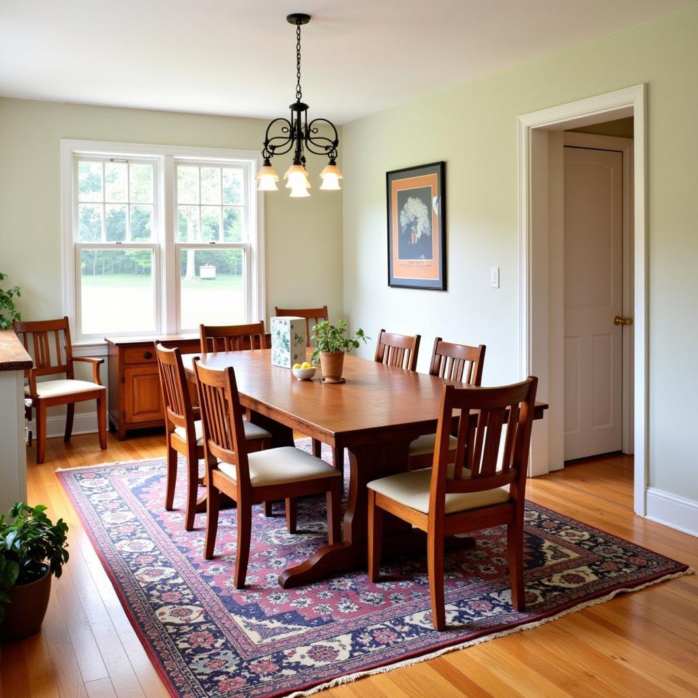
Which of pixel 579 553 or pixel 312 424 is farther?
pixel 579 553

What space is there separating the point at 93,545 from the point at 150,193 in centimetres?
327

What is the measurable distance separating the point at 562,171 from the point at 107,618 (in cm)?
353

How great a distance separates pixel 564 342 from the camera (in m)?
4.75

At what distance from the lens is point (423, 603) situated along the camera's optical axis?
283cm

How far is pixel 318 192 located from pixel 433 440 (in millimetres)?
3434

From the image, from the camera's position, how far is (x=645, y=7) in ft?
11.3

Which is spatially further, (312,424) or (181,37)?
(181,37)

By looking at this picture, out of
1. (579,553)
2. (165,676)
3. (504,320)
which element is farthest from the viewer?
(504,320)

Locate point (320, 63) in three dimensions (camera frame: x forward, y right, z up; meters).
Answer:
(4.40, -0.17, 1.68)

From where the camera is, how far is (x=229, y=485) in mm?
3062

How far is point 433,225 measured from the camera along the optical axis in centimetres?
527

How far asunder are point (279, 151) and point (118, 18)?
2745mm

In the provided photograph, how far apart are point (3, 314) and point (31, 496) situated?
1.73 metres

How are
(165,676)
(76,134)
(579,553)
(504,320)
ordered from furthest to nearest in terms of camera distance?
(76,134), (504,320), (579,553), (165,676)

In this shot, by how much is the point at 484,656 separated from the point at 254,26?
303 cm

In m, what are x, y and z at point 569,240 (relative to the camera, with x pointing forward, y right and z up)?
(4.78, 1.41, 0.69)

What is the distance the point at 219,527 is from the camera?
3717mm

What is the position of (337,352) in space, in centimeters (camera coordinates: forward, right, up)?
(360, -5, -1)

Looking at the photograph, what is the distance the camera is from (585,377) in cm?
494

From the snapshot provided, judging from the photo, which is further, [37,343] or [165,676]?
[37,343]

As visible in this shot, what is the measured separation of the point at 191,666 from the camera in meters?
2.41

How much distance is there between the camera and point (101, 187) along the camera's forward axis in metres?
5.76
